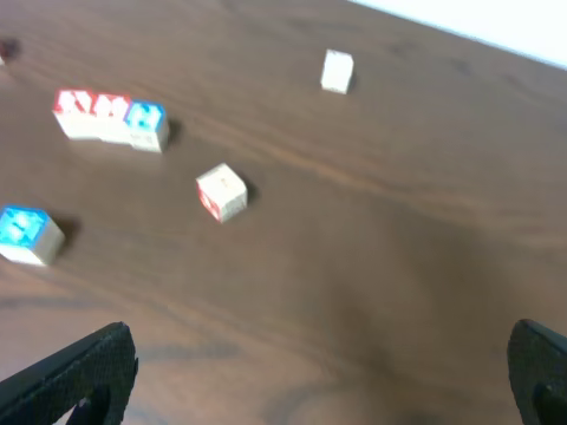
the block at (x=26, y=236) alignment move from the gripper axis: 8.3 inches left, 2.4 inches down
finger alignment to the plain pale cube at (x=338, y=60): 0.9 inches right, 1.8 inches up
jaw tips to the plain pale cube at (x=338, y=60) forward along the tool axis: 16.0 inches
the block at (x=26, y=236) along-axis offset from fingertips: 6.7 inches
